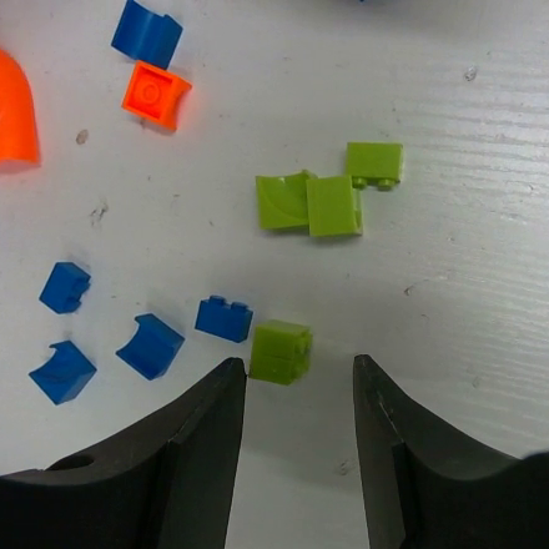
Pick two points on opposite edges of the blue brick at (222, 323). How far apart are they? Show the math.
Real size ~ 1.1 cm
Edges: (219, 335), (229, 303)
Size in pixels = sqrt((229 - 219)**2 + (335 - 303)**2) = 34 px
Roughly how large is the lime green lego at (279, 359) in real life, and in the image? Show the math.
Real size ~ 1.9 cm
Edges: (276, 382), (286, 321)
Size in pixels = sqrt((286 - 276)**2 + (382 - 321)**2) = 62 px
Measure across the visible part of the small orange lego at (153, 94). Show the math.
Real size ~ 1.7 cm
Edges: (129, 85), (177, 103)
Size in pixels = sqrt((177 - 129)**2 + (103 - 85)**2) = 51 px
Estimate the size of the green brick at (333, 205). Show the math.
Real size ~ 1.6 cm
Edges: (332, 178), (336, 235)
Size in pixels = sqrt((336 - 332)**2 + (235 - 178)**2) = 57 px
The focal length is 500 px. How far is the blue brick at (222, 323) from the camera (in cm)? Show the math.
Distance from the camera = focal length * real size / size in pixels = 500 * 1.1 / 34 = 16.2 cm
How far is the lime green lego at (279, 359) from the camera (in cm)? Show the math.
Distance from the camera = focal length * real size / size in pixels = 500 * 1.9 / 62 = 15.3 cm
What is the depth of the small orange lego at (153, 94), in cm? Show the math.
Distance from the camera = focal length * real size / size in pixels = 500 * 1.7 / 51 = 16.7 cm
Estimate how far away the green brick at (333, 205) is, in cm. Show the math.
Distance from the camera = focal length * real size / size in pixels = 500 * 1.6 / 57 = 14.0 cm
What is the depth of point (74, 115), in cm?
17.0
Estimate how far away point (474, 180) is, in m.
0.141
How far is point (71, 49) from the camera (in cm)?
16.8
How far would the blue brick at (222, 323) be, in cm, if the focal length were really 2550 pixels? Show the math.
Distance from the camera = focal length * real size / size in pixels = 2550 * 1.1 / 34 = 82.5 cm
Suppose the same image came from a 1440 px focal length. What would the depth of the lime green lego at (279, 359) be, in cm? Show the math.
Distance from the camera = focal length * real size / size in pixels = 1440 * 1.9 / 62 = 44.1 cm
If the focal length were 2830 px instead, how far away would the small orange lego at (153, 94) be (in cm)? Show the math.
Distance from the camera = focal length * real size / size in pixels = 2830 * 1.7 / 51 = 94.3 cm
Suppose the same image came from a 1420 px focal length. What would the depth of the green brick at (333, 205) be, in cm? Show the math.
Distance from the camera = focal length * real size / size in pixels = 1420 * 1.6 / 57 = 39.9 cm
